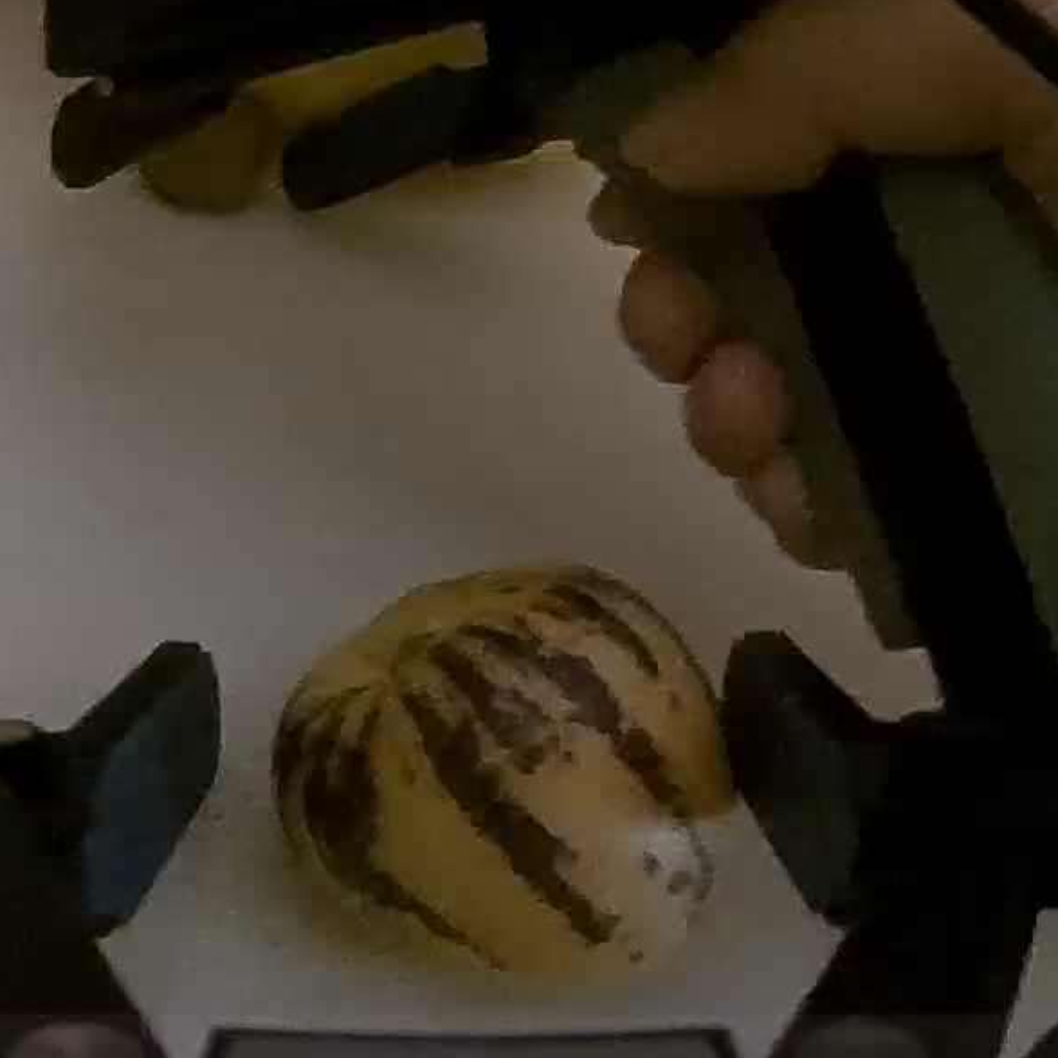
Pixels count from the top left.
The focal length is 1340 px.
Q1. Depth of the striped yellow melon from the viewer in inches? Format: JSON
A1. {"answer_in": 4.9}

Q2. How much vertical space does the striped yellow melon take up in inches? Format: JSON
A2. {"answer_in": 2.1}

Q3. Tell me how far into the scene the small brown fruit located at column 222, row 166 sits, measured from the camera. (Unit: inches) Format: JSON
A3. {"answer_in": 11.1}

